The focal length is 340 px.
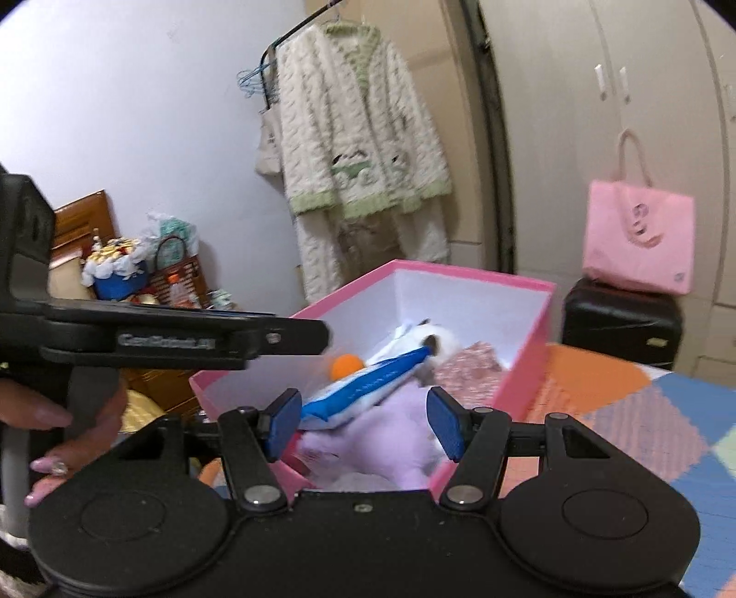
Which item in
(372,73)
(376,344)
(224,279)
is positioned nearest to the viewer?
(376,344)

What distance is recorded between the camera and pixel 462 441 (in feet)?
0.328

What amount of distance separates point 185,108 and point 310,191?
817 millimetres

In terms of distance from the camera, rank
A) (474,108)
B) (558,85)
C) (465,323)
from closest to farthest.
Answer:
1. (465,323)
2. (558,85)
3. (474,108)

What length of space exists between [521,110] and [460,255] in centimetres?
62.3

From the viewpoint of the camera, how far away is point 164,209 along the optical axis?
117.0 centimetres

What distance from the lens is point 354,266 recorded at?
5.228 ft

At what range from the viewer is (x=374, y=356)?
0.438 m

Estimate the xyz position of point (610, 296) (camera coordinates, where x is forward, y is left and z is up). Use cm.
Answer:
(72.1, -64.7, 6.0)

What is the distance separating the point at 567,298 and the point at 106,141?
1.663 m

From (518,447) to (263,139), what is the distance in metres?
1.549

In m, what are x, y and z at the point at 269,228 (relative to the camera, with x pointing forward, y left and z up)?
(1.513, 0.424, 0.419)

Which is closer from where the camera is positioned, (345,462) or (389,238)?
(345,462)

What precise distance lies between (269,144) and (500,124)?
0.934 meters

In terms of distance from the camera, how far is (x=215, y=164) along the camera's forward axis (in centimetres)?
125.8

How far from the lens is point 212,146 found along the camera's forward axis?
1.224 m

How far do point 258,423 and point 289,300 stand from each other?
160.3 cm

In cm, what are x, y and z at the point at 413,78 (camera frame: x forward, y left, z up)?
(103.9, -19.2, 89.5)

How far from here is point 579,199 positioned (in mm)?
804

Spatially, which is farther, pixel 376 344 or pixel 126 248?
pixel 126 248

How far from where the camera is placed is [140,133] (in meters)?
0.999

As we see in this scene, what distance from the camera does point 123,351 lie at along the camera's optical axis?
90 mm
